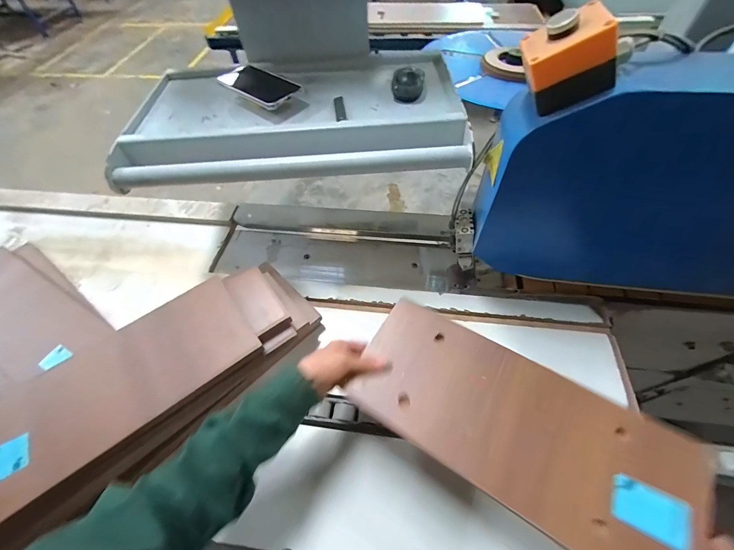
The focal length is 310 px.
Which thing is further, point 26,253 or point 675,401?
point 675,401

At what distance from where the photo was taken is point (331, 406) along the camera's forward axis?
1.745 ft

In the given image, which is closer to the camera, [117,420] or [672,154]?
[117,420]

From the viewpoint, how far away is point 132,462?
0.424 meters

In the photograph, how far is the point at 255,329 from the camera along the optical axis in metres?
0.444

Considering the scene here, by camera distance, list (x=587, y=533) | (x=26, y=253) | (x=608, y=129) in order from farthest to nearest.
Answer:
(x=26, y=253), (x=608, y=129), (x=587, y=533)

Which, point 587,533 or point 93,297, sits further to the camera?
point 93,297

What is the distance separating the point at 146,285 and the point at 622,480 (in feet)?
2.822

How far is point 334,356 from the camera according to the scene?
0.402 m

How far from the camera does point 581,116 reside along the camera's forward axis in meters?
0.665

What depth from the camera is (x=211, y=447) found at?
0.332 metres

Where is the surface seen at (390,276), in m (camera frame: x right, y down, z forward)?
(0.056, 0.004, 0.751)

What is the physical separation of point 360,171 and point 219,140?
0.232 metres

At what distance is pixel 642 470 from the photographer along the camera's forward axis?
325 mm

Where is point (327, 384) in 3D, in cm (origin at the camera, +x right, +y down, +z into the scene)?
(-5.0, 13.9, 39.8)

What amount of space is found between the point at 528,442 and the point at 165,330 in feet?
1.565

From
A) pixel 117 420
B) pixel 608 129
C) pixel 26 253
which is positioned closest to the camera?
pixel 117 420

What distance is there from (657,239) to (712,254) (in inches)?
3.32

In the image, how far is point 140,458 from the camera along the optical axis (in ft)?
1.409

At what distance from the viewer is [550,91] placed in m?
0.351

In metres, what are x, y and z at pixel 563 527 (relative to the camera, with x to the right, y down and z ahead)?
(0.196, 0.252, 0.313)

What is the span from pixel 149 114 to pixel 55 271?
0.449m

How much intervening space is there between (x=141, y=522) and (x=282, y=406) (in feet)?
0.483
